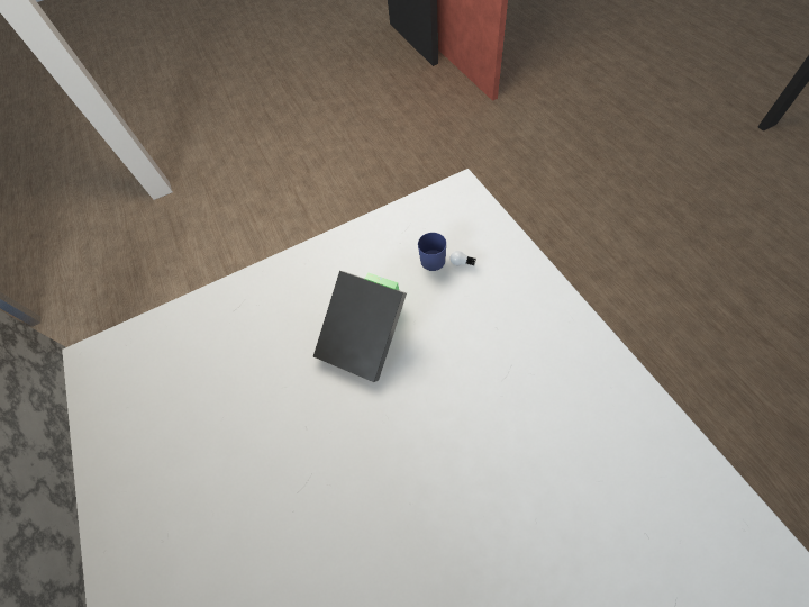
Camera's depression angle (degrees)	59
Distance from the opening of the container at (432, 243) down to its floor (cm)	5.2
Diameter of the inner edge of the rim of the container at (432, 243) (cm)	5.3
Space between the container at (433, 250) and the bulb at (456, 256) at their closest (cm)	0.9
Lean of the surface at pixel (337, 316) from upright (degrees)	58
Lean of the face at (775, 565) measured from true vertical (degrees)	90
